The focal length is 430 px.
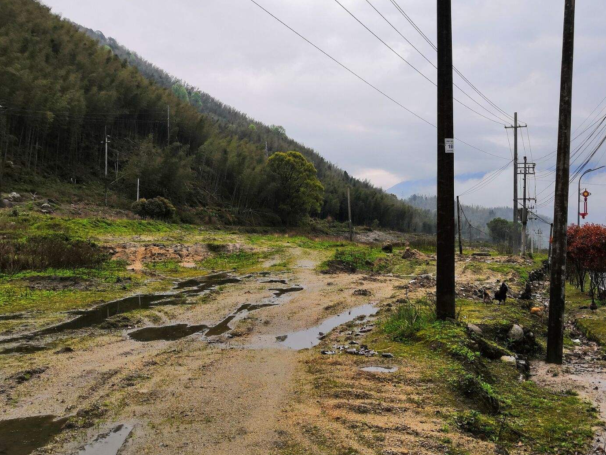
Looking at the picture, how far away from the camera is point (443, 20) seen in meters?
8.08

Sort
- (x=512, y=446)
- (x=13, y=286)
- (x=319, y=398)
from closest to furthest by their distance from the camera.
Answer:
(x=512, y=446) < (x=319, y=398) < (x=13, y=286)

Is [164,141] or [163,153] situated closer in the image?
[163,153]

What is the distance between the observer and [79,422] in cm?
460

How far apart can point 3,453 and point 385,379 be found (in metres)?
4.23

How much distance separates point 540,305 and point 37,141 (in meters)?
51.1

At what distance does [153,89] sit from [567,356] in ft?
233

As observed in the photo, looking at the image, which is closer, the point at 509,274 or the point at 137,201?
the point at 509,274

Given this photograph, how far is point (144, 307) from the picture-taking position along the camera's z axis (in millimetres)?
10976

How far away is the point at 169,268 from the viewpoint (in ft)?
60.6

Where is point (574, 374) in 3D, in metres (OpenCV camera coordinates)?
(4.60, 2.48, 6.84)

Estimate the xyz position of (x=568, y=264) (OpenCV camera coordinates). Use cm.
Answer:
(1225, 168, 1875)

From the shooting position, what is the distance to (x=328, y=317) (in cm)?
1072

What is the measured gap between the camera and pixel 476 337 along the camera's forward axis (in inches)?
291

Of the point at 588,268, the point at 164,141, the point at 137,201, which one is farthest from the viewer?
the point at 164,141

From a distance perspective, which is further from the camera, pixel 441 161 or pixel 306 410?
pixel 441 161

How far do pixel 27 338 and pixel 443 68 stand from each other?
8.93m

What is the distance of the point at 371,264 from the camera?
2469 centimetres

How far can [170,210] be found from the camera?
4229 cm

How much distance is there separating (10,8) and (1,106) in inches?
1690

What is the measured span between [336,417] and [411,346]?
119 inches

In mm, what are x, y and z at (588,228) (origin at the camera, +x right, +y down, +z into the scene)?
(10903, 36, 15534)

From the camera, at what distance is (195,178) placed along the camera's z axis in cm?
6213
